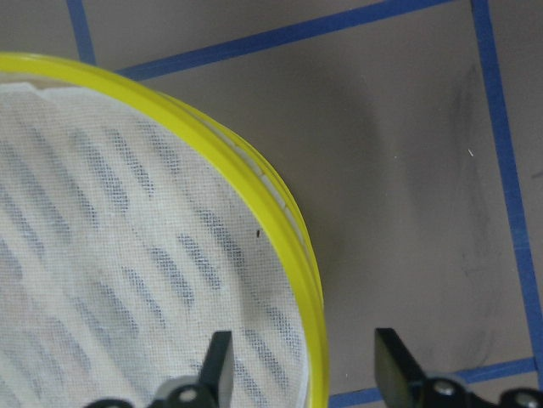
### Could you figure out which of the spot at (33,21) and the spot at (71,70) is farther away?
the spot at (33,21)

### Could you figure out which of the spot at (173,127) and the spot at (314,59) is farther away?
the spot at (314,59)

### The spot at (205,101) — depth in mm?
approx. 246 millimetres

### Distance of the spot at (439,267) from the lens in mm?
approx. 249 millimetres

### please estimate depth for the spot at (506,96)
Answer in mm.
approx. 237 millimetres

### Can you measure the spot at (33,21) to the spot at (71,70) in mm?
approx. 169 millimetres

### How long would a straight line from the spot at (205,101) to the spot at (439,267) be in mm?
approx. 181 millimetres

